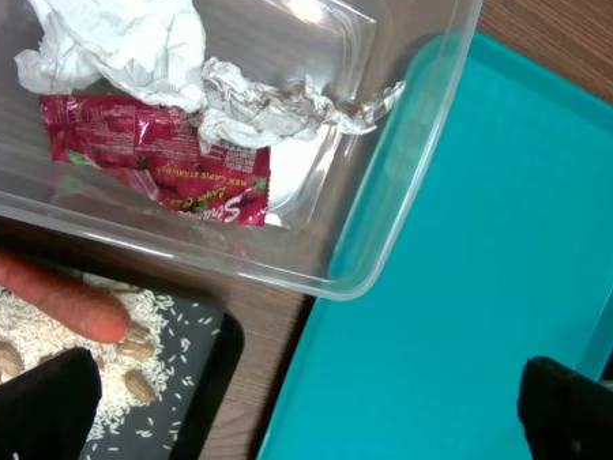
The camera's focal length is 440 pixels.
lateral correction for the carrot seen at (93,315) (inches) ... left by 5.2
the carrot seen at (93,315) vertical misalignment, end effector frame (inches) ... down by 4.0
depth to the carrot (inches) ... 10.6
